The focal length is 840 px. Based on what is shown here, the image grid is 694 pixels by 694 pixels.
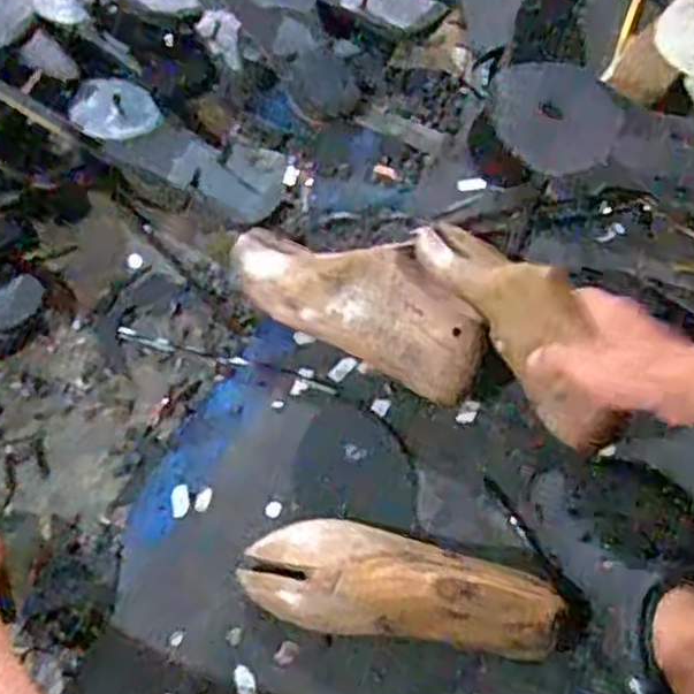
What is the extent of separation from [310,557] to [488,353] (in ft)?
0.655

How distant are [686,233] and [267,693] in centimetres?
50.2

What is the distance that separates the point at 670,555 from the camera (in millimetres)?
530

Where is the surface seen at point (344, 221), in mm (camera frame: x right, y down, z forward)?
(-2, -116, 771)

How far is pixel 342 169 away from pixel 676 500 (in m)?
0.438

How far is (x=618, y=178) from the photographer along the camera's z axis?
0.751 m

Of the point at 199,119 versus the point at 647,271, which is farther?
the point at 199,119

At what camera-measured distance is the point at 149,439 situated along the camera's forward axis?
0.724 m

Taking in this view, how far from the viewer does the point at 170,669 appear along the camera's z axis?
62.9 cm

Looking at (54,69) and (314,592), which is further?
(54,69)

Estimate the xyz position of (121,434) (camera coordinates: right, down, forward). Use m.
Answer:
(-0.192, 0.074, 0.728)

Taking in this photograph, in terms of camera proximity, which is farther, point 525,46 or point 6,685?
point 525,46

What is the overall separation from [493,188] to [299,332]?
0.230m

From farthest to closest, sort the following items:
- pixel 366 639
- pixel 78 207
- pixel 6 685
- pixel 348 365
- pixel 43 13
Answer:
1. pixel 43 13
2. pixel 78 207
3. pixel 348 365
4. pixel 366 639
5. pixel 6 685

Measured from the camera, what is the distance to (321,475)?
2.226ft

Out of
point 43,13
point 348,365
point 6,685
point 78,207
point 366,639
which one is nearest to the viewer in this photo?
point 6,685

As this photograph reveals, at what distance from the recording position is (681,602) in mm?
524

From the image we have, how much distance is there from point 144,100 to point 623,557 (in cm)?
60.3

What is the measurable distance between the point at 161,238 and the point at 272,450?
0.233m

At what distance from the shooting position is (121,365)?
2.452 feet

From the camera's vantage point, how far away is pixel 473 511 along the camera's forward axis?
2.110 feet

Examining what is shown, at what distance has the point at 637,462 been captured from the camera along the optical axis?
0.539m

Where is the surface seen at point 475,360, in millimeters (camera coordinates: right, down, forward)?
(98, 10, 640)
